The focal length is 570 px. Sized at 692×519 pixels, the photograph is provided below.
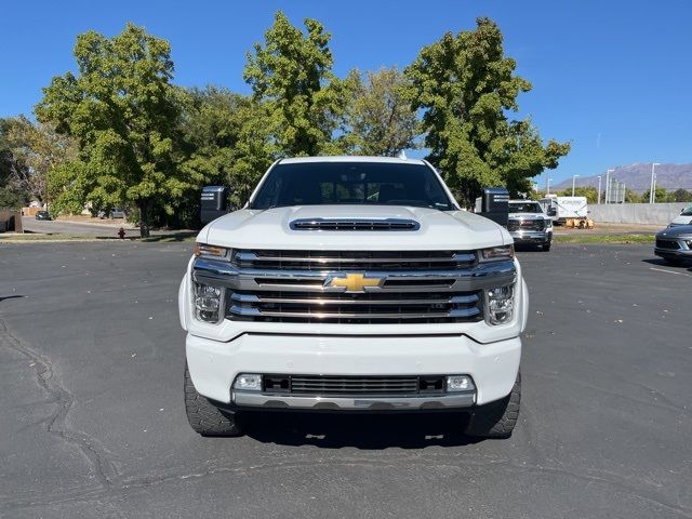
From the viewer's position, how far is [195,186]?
106 ft

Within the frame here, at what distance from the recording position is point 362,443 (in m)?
3.82

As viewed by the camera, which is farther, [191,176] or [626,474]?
[191,176]

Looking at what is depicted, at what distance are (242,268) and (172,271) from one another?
11165 millimetres

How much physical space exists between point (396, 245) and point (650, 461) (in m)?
2.16

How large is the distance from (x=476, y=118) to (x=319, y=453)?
28.9 meters

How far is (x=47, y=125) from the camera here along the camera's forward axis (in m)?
61.9

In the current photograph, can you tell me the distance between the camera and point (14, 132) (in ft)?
219

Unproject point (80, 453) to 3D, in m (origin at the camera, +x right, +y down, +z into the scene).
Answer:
(-1.71, 1.25, 3.66)

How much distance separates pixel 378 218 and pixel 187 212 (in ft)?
142

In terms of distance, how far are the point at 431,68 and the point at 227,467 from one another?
30.0 metres

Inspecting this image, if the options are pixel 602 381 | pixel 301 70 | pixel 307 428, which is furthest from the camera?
pixel 301 70

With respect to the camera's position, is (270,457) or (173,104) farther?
(173,104)

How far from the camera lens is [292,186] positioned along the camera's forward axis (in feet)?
16.4

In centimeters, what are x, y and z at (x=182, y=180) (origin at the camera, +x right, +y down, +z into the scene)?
(-940, -456, 3259)

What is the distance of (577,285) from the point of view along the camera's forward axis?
37.1 ft

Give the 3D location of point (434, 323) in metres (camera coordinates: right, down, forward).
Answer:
(0.50, 0.36, 3.20)

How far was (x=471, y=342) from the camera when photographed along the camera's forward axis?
321cm

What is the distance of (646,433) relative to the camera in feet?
13.2

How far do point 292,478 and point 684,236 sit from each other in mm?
13741

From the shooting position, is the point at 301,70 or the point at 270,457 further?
the point at 301,70

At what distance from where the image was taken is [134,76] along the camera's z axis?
3003 centimetres

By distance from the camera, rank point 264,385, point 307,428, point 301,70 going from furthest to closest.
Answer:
point 301,70 → point 307,428 → point 264,385
